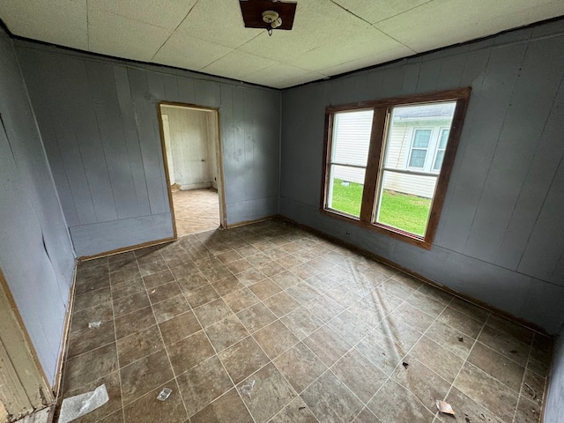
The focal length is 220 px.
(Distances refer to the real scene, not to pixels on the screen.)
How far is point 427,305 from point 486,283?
24.5 inches

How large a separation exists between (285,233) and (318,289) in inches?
64.0

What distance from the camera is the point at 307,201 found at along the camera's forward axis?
411cm

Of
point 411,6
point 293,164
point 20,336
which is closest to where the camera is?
point 20,336

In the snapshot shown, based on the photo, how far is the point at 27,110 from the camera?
86.4 inches

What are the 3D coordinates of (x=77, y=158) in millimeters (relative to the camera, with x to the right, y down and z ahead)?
(-2487, -650, 2678)

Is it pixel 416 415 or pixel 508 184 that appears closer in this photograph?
pixel 416 415

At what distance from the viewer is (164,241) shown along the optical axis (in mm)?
3543

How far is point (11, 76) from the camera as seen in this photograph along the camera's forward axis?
195 cm

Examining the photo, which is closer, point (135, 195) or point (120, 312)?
point (120, 312)

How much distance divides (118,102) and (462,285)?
4.62m

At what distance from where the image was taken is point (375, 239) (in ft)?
10.3

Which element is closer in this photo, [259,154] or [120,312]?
[120,312]

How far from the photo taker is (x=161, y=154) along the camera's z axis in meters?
3.21

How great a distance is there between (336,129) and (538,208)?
8.00ft

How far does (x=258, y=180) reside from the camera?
4.40m

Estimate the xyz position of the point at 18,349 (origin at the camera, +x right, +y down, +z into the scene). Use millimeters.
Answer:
(-1430, 750, 1194)

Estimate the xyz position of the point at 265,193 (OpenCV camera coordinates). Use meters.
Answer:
(-0.34, -0.38, 4.57)

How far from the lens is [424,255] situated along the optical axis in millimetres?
2668

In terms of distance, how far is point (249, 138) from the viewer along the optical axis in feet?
13.3

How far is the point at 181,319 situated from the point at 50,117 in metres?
2.68

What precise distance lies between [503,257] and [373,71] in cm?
253

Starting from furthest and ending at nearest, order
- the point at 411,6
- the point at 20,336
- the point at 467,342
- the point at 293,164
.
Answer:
the point at 293,164
the point at 467,342
the point at 411,6
the point at 20,336
